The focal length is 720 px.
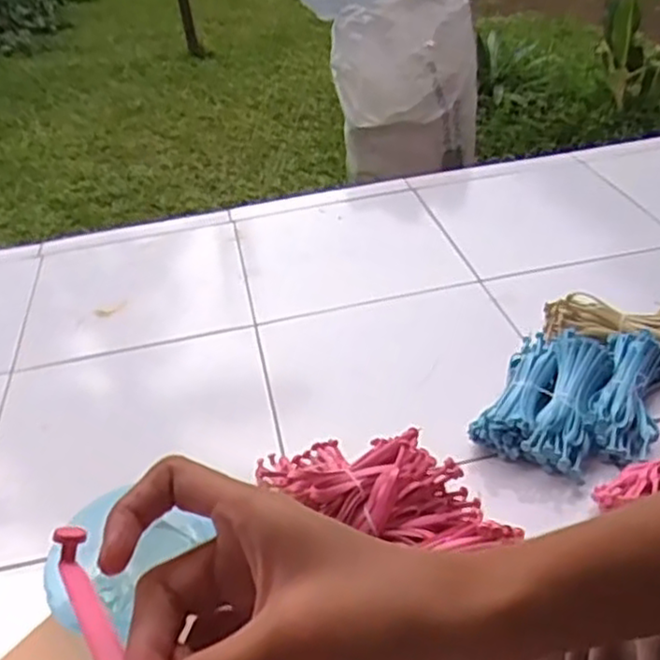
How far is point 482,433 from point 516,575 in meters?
0.660

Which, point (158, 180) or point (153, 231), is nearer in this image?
point (153, 231)

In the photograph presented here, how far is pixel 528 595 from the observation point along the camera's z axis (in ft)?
0.742

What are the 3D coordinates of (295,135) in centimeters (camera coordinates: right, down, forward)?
(-11.5, -65.7, 241.8)

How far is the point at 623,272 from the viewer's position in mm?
1223

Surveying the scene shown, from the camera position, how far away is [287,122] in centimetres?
251.8

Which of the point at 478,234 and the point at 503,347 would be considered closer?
the point at 503,347

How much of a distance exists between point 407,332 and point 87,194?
1304 mm

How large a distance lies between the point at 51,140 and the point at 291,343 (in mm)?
1719

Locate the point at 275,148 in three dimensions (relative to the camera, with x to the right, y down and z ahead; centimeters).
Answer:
(-17.8, -59.3, 234.3)

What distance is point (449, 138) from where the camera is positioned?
174.2 centimetres

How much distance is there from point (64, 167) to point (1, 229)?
383mm

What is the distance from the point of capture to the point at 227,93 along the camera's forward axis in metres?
2.728

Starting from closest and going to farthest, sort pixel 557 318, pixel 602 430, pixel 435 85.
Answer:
pixel 602 430 → pixel 557 318 → pixel 435 85

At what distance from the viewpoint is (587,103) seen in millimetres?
2183

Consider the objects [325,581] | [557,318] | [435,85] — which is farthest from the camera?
[435,85]

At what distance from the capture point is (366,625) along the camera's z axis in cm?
21.0

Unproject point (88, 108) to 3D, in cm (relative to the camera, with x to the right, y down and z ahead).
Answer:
(-90.4, -82.8, 269.1)

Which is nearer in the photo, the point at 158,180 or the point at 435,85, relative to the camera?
the point at 435,85

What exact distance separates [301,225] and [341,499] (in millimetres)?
768

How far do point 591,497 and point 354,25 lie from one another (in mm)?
1261

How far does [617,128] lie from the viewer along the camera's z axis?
201.0cm

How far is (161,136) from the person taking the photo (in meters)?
2.388
